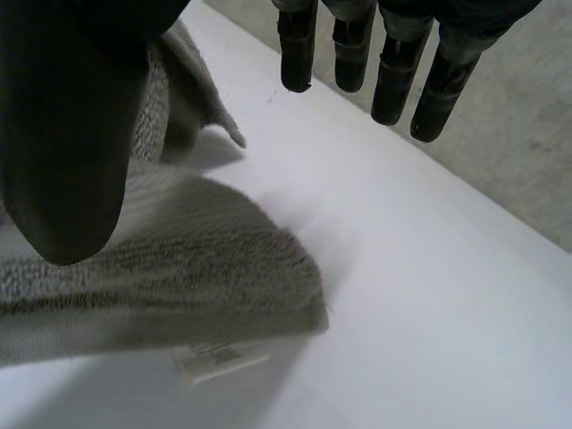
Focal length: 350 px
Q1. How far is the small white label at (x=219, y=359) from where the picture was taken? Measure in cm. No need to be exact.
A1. 17 cm

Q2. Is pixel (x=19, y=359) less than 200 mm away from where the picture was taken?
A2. Yep

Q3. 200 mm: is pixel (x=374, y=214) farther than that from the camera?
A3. Yep

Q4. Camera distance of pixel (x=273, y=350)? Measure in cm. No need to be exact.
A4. 19 cm

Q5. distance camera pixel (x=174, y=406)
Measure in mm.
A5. 149 mm

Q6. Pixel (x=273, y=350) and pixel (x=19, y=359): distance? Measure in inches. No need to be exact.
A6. 4 in

